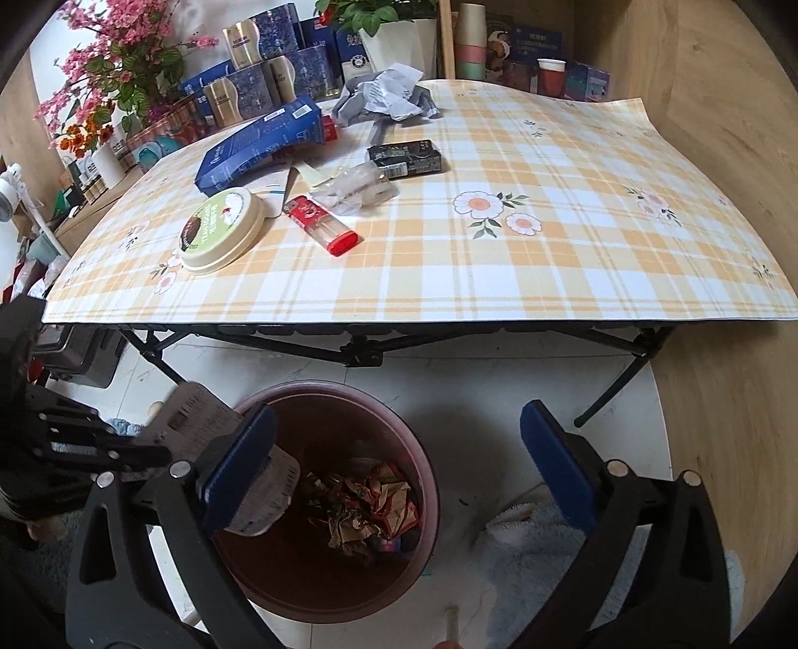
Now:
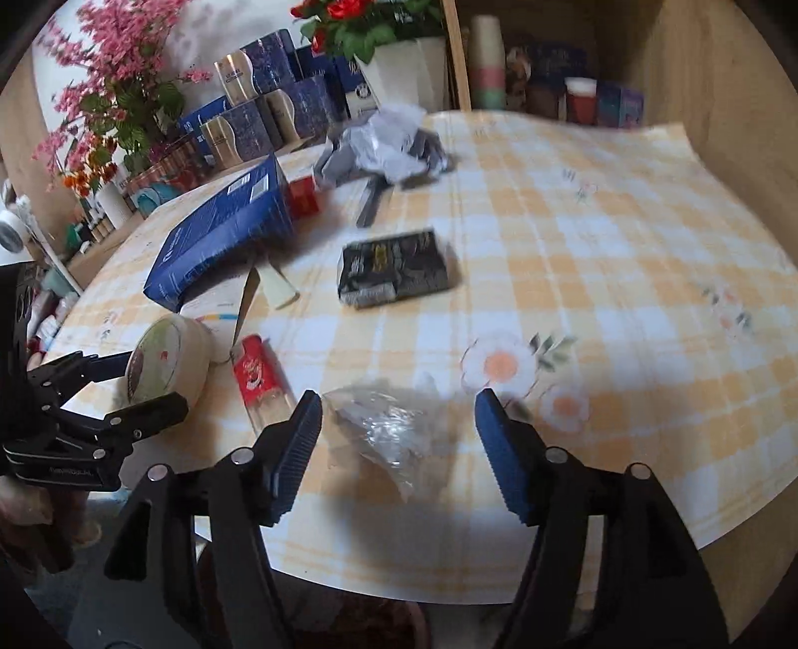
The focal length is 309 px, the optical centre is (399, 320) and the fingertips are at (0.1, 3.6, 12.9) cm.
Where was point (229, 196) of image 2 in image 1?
[267, 121]
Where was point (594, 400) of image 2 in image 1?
[543, 223]
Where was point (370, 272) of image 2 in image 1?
[390, 157]
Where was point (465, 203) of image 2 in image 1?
[450, 134]
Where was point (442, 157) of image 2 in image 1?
[432, 107]
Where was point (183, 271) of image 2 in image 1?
[237, 164]
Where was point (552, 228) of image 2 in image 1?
[513, 149]
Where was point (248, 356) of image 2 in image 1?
[302, 204]
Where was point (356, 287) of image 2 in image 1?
[381, 164]
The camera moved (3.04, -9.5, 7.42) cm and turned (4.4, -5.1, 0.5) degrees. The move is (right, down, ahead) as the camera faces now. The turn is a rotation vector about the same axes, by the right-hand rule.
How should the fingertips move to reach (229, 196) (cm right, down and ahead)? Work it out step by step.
Same point in image 1: (267, 121)
Lens distortion: too large to triangulate
Depth by eye: about 24.4 cm
Right of the camera: about -16.2 cm
Down from the camera: about -11.8 cm
Offset = (right, down, depth) - fingertips = (-16.2, -11.8, 24.4) - (0.1, 3.6, 12.9) = (-16.3, -15.4, 11.5) cm
Is that point where the fingertips would close? no
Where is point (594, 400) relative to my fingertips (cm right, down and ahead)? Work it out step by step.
Same point in image 1: (543, 223)
Lens distortion: too large to triangulate
Depth by eye: about 12.1 cm
Right of the camera: about 9.2 cm
Down from the camera: about 3.8 cm
Offset = (right, down, depth) - fingertips = (9.2, 3.8, 12.1) - (0.1, 3.6, 12.9) = (9.1, 0.2, -0.8) cm
Is that point where the fingertips would close? no
